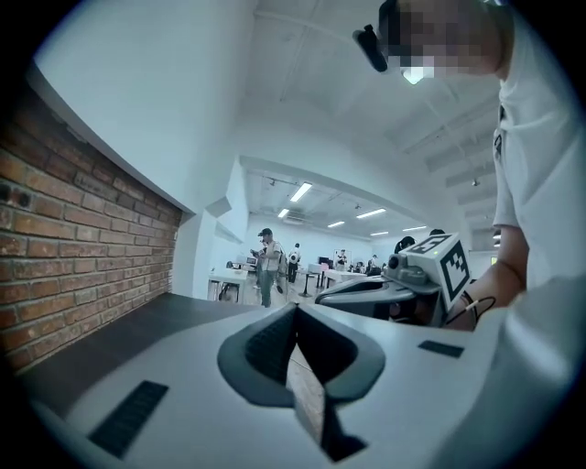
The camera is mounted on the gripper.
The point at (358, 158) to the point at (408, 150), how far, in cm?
155.4 centimeters.
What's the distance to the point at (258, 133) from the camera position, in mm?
1344 millimeters.
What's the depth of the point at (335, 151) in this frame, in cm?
161.0 centimeters.
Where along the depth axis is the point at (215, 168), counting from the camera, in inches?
42.7 inches.
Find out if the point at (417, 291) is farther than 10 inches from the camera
Nope.
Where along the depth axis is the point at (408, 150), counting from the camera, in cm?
204.2 centimeters.
